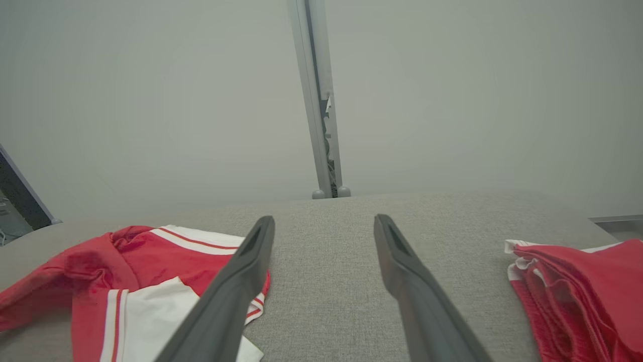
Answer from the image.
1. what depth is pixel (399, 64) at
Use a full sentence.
The distance between the lens and pixel (399, 64) is 562 mm.
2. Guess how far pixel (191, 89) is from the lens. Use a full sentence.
Measured from the camera, pixel (191, 89) is 618 mm away.
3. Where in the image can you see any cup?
No cup in view, so I can't say.
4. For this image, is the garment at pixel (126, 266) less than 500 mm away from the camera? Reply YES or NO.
YES
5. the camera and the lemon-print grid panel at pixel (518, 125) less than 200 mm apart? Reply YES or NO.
I don't see any lemon-print grid panel in this image.
